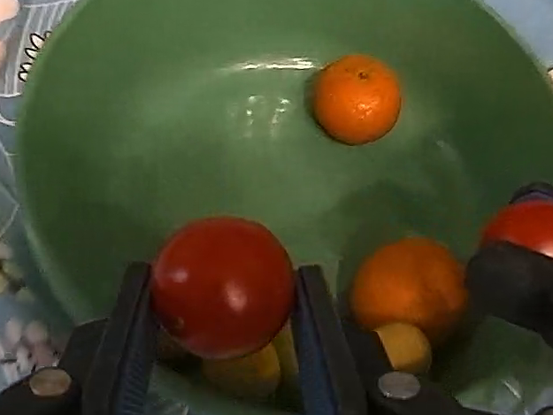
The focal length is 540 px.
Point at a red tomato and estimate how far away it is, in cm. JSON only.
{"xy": [221, 279], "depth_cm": 10.2}
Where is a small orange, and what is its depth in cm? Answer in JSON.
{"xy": [354, 91], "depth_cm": 23.9}
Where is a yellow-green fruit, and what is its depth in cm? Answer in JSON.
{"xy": [408, 347], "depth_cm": 16.4}
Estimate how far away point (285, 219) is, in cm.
23.4
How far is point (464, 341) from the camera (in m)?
0.170
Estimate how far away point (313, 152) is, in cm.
25.4
